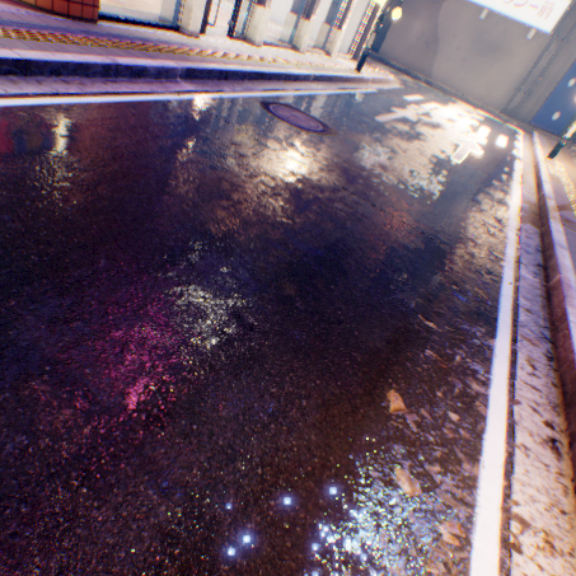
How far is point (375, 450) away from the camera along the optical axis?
230 centimetres

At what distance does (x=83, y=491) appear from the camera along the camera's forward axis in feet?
4.90

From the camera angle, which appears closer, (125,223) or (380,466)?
(380,466)

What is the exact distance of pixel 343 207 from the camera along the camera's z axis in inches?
205

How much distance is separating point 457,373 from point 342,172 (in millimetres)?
3898

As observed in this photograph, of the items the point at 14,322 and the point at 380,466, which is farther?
the point at 380,466

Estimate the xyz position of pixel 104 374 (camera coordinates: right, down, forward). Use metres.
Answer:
(-0.95, 0.45, 1.97)

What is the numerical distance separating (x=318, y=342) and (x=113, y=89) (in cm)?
460

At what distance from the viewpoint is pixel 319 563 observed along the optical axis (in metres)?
1.66

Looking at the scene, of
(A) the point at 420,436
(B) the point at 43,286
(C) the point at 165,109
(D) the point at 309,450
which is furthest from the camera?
(C) the point at 165,109

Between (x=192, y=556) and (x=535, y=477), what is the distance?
2.27 metres

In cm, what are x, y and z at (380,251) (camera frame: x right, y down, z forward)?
(97, -36, 459)

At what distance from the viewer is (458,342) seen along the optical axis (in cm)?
367

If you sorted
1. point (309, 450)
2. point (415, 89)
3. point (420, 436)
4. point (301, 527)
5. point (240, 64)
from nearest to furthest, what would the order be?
point (301, 527)
point (309, 450)
point (420, 436)
point (240, 64)
point (415, 89)

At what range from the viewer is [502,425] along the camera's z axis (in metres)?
2.98

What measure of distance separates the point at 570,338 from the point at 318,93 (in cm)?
874

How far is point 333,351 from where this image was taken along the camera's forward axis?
2880 mm

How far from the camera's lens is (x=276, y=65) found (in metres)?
10.4

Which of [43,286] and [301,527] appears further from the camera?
[43,286]

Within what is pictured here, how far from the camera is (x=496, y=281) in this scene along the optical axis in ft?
17.0

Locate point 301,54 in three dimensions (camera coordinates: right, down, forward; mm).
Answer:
(325, -7300, 13961)

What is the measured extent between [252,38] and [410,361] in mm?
10923

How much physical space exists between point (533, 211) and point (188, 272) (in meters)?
8.43
